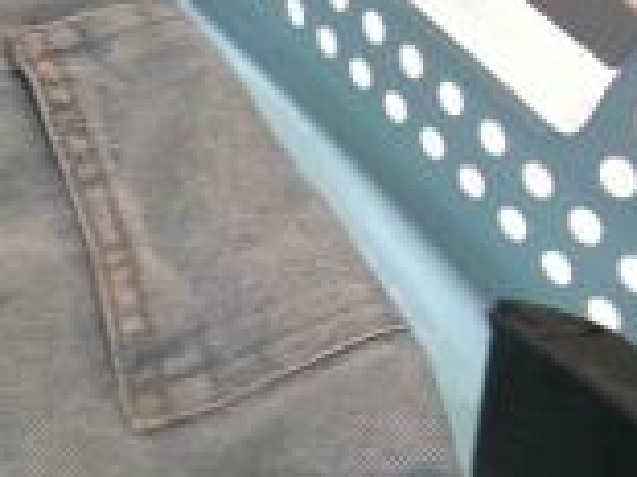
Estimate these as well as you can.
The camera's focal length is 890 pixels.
pixel (536, 104) minus the folded jeans near (88, 269) depth (inches):
1.2
pixel (195, 466) depth from viewpoint (inches):
6.4
camera depth of pixel (532, 34) (inches):
12.0
camera-nearest of pixel (417, 84) and pixel (519, 376):
pixel (519, 376)
pixel (507, 261) depth (inches):
9.1
